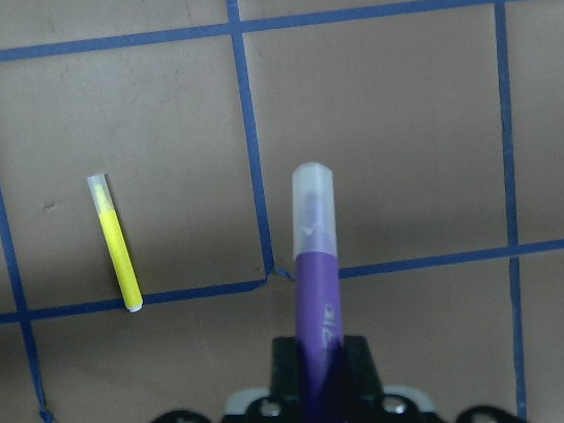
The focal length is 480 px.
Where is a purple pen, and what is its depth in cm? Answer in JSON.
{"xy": [320, 337], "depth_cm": 14.9}
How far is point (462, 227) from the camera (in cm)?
46.1
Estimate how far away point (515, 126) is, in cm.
44.9
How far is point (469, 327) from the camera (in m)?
0.476
